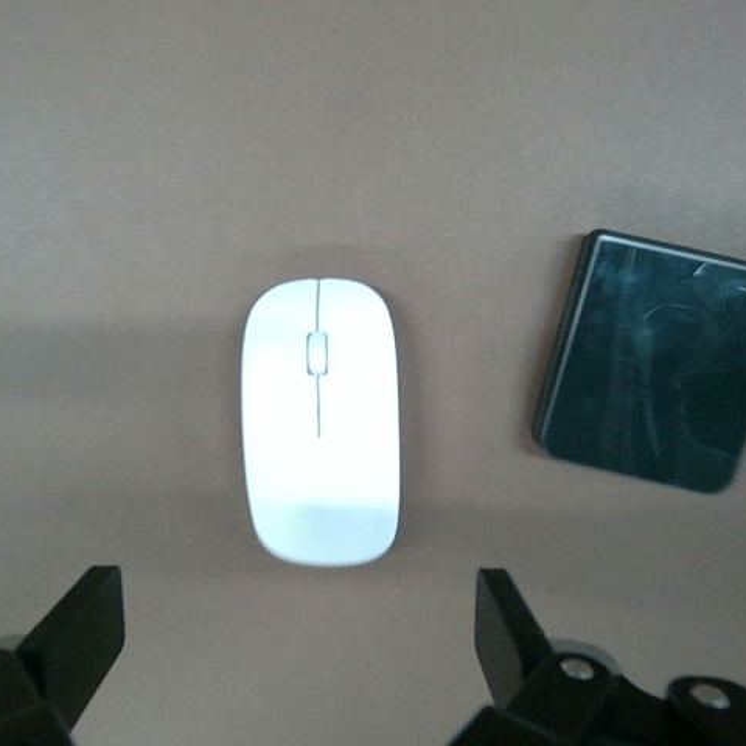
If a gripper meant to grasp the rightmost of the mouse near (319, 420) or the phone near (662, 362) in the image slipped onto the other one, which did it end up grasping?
The mouse
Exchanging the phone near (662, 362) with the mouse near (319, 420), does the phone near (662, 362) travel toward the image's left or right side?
Left
